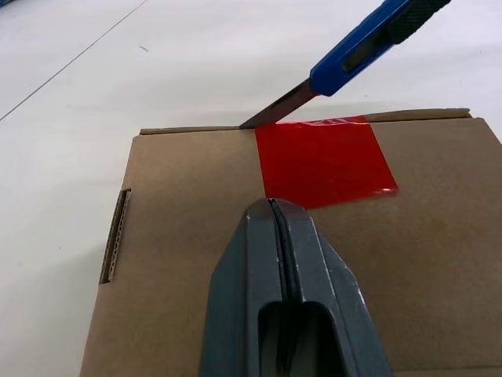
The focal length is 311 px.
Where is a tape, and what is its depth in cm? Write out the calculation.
Location: (323, 161)
Endpoints: (262, 171), (381, 151)
Span in the image = sqrt((381 - 262)**2 + (171 - 151)**2) = 121 px
Real span ~ 4.8 cm
Distance from the camera = focal length * real span / span in the image = 311 * 4.8 / 121 = 12.3 cm
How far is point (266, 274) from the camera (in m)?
0.06
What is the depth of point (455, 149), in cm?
12.1
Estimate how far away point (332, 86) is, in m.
0.12
